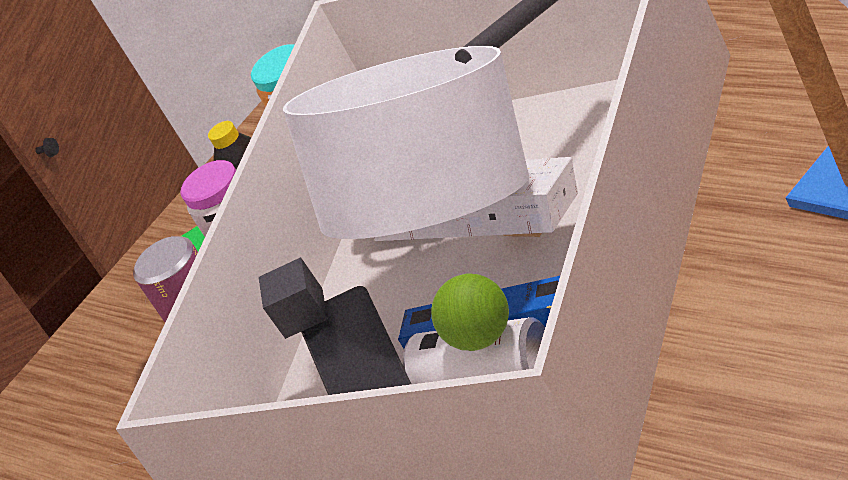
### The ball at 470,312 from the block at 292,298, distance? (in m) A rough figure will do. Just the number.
0.2

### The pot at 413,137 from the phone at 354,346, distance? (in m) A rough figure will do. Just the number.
0.2

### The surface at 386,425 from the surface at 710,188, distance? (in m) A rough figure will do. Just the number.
0.5

